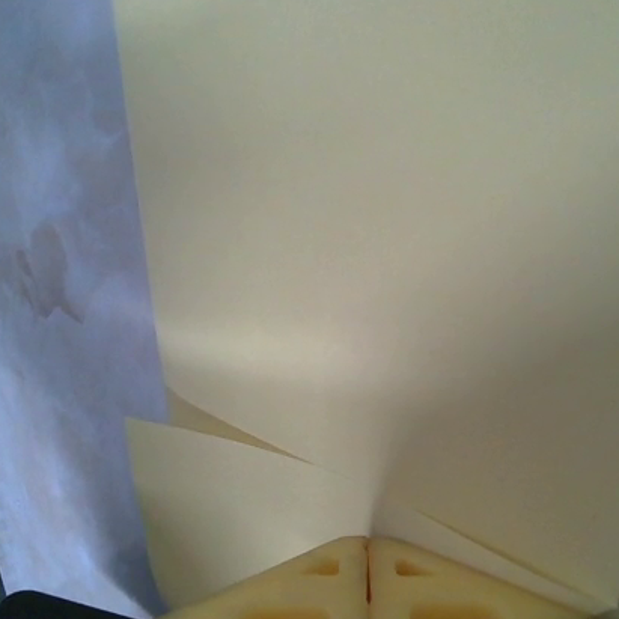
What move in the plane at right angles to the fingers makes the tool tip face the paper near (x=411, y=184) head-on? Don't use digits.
Right by zero inches and up by two inches

